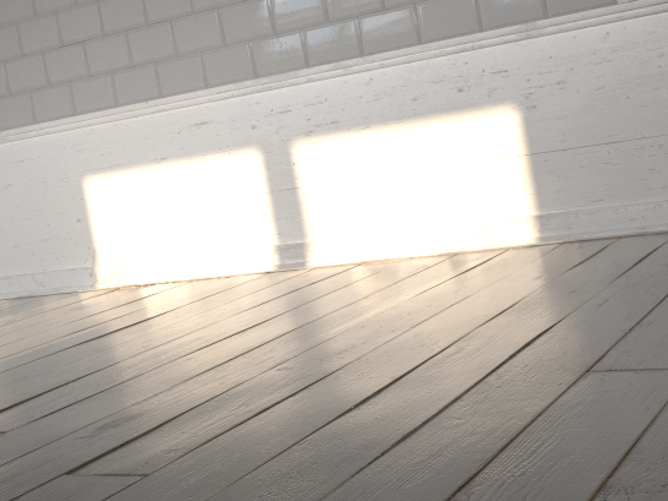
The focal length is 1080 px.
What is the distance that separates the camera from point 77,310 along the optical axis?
3327mm

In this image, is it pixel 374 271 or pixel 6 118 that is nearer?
pixel 374 271

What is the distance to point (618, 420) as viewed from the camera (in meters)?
1.32

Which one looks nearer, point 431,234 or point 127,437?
point 127,437

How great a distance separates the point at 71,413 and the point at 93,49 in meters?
1.96

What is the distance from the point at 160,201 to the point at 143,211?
84 mm

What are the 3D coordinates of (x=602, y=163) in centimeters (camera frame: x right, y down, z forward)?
(71, -23, 282)

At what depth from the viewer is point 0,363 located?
2617 millimetres

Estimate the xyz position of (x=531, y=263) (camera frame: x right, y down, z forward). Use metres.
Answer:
(0.48, 0.03, 2.63)

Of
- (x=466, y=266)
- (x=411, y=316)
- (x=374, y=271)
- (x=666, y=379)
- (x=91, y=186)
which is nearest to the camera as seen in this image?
(x=666, y=379)

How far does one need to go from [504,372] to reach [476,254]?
133 cm

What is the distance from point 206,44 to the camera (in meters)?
3.39

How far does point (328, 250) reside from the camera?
3309mm

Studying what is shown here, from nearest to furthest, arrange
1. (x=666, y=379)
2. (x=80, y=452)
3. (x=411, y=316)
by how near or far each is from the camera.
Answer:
(x=666, y=379), (x=80, y=452), (x=411, y=316)

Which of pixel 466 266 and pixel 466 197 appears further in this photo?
pixel 466 197

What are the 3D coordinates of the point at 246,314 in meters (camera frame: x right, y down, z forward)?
(-0.21, 0.15, 2.66)

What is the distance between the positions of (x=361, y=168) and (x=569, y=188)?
2.12 feet

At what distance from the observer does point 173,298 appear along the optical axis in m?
3.21

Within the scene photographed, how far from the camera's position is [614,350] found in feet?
5.41

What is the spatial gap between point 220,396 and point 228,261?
1.68m

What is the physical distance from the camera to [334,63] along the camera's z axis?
124 inches

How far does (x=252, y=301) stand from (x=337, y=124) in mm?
673

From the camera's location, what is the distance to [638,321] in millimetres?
1810
